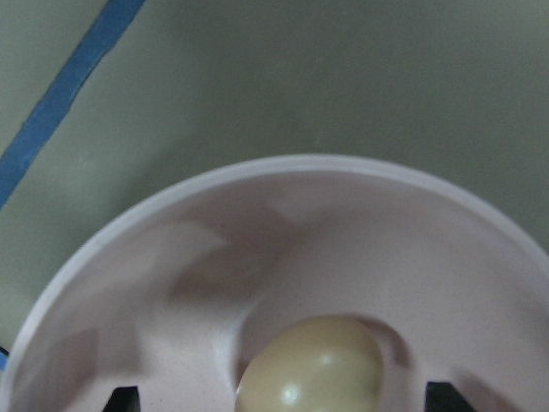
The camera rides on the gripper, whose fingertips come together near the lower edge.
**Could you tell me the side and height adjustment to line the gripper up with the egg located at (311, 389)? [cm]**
right by 0.9 centimeters, then up by 0.8 centimeters

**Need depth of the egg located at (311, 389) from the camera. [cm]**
15.0 centimeters

